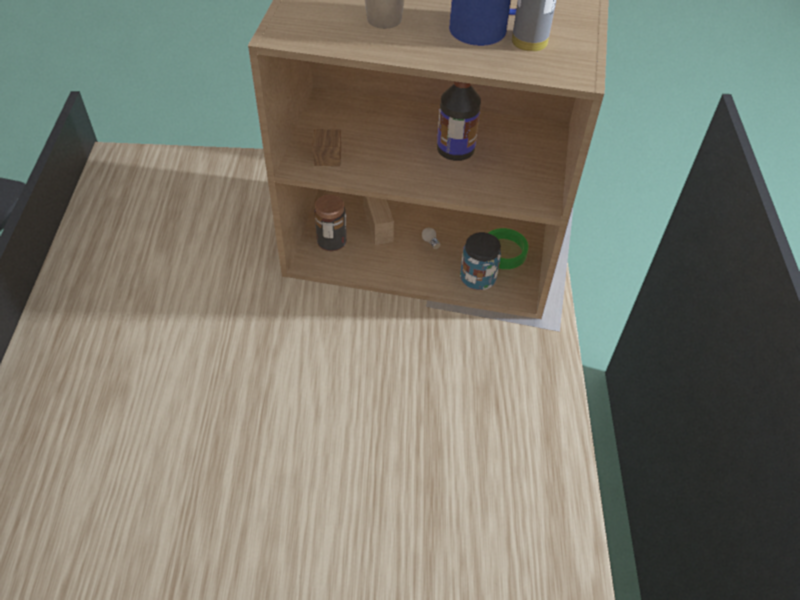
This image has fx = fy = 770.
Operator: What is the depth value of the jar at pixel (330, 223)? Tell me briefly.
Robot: Roughly 152 centimeters from the viewpoint.
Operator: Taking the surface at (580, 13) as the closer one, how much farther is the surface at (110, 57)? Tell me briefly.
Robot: 230 centimeters, approximately.
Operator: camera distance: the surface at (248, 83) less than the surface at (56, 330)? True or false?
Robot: False
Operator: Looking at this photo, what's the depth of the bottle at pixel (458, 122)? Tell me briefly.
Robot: Somewhere near 132 centimeters.
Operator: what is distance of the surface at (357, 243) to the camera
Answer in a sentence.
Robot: I'd say 161 centimeters.
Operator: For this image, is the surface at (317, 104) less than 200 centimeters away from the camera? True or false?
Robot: True
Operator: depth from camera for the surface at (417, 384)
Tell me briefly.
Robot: 141 centimeters or so.
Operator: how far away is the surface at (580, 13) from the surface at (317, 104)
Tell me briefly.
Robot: Around 52 centimeters.
